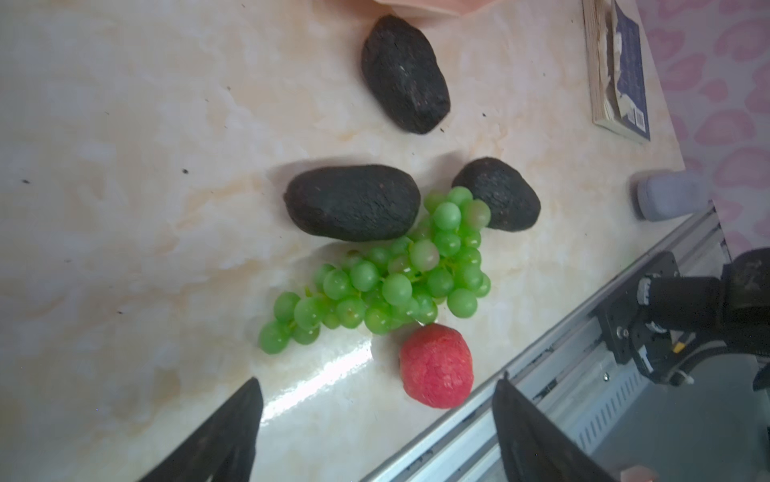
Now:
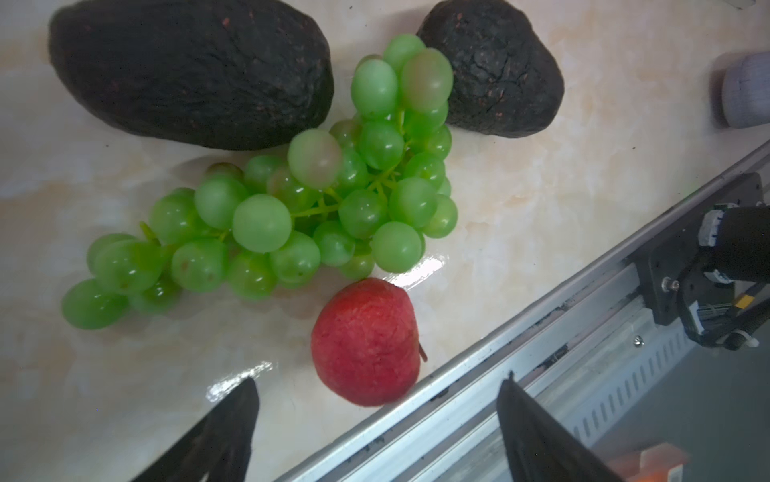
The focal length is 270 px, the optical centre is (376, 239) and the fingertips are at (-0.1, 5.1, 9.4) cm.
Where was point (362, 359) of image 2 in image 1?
[441, 374]
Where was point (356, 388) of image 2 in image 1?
[438, 393]
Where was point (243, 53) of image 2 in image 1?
[388, 200]
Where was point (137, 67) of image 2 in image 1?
[338, 207]
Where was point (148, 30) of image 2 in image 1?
[347, 190]
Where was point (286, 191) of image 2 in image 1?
[401, 270]
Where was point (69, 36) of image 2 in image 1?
[308, 192]
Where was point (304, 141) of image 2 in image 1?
[421, 247]
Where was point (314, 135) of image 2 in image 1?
[426, 244]
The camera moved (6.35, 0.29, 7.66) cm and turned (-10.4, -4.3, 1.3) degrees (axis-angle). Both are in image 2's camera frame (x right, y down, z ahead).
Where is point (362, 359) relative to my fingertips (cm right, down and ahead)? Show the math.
Same point in image 1: (441, 374)
Lens distortion: small
Corrected for the turn = (441, 374) rotated by (10.4, 4.3, -1.3) degrees = (460, 318)
Shift in x = 460 - 362 = 98 px
Pixels from centre = 460 - 376 = 84 px
Depth = (focal length · move right - pixels from centre · move ahead) / shift = (270 · 6.35 - 84 · 7.66) / 98 = (1714.5 - 643.44) / 98 = 1071.06 / 98 = 10.9 cm
Right of the camera ≈ -0.6 cm
Down from the camera ≈ 4.5 cm
Offset = (right, down, depth) - fingertips = (-0.6, 4.5, 10.9) - (-0.1, 5.1, 9.4) = (-0.5, -0.6, 1.5) cm
Between the fingers? no
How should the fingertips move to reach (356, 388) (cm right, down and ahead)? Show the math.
Same point in image 1: (438, 393)
Lens distortion: small
Corrected for the turn = (438, 393) rotated by (10.4, 4.3, -1.3) degrees = (457, 334)
Shift in x = 457 - 356 = 101 px
Pixels from centre = 457 - 376 = 81 px
Depth = (focal length · move right - pixels from centre · move ahead) / shift = (270 · 6.35 - 81 · 7.66) / 101 = (1714.5 - 620.46) / 101 = 1094.04 / 101 = 10.8 cm
Right of the camera ≈ -0.8 cm
Down from the camera ≈ 5.6 cm
Offset = (right, down, depth) - fingertips = (-0.8, 5.6, 10.8) - (-0.1, 5.1, 9.4) = (-0.7, 0.5, 1.4) cm
Between the fingers? maybe
